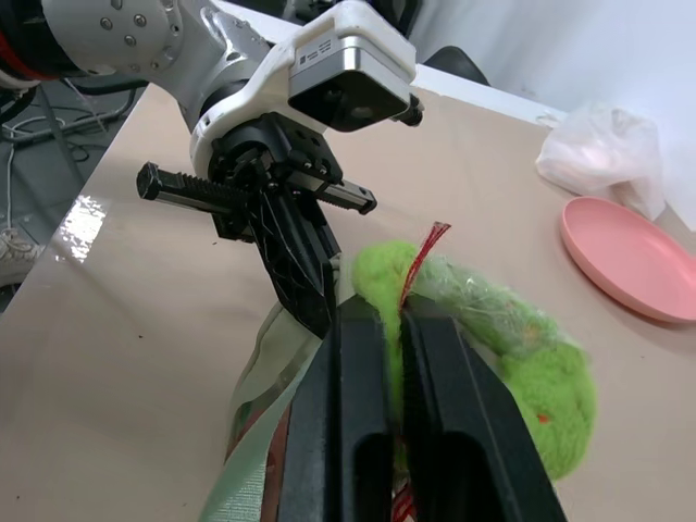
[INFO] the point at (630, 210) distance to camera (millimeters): 603
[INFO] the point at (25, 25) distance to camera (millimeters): 195
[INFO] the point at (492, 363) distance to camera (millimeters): 105
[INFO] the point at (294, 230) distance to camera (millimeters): 170
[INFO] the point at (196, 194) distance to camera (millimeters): 166
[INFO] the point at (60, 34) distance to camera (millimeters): 197
